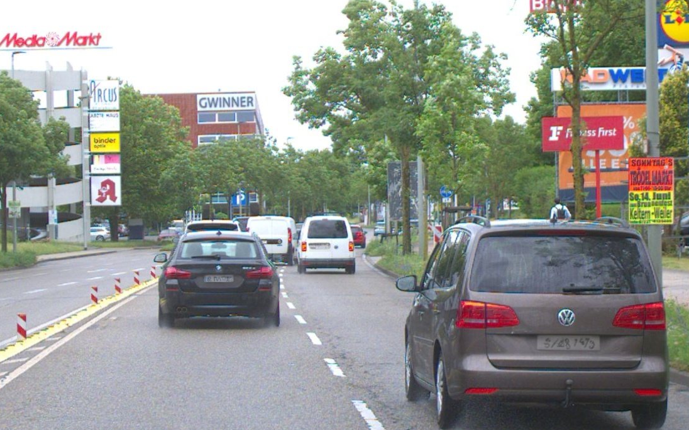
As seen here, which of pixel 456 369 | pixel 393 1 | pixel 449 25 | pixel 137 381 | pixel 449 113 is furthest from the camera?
pixel 393 1

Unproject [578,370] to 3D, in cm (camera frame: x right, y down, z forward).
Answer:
(165, 109, 1528)

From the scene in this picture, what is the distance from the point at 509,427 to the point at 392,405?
3.44 metres

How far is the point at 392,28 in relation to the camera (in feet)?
233

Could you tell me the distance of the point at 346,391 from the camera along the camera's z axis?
797 inches

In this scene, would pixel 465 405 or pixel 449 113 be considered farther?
pixel 449 113

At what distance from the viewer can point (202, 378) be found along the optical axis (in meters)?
21.9

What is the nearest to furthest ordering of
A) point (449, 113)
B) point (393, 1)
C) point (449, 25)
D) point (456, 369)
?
point (456, 369)
point (449, 113)
point (449, 25)
point (393, 1)

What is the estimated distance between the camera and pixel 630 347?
15.3 meters

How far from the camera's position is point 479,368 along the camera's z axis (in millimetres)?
15324

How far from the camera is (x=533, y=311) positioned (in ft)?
50.2

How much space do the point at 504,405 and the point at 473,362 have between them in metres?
0.45

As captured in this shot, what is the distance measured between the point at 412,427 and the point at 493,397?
166cm

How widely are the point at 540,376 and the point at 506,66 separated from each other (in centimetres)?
4686

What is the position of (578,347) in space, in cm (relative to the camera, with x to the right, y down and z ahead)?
(166, 93, 1532)

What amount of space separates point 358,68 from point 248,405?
2063 inches

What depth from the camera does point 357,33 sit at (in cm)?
7310

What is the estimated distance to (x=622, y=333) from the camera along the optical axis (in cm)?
1530

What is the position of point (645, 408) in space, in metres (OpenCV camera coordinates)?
(2.12, 1.36, 15.31)

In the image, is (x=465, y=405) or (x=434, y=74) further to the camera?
(x=434, y=74)

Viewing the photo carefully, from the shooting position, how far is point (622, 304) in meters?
15.4

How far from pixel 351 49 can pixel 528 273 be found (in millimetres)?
55511

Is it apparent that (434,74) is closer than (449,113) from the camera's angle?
No
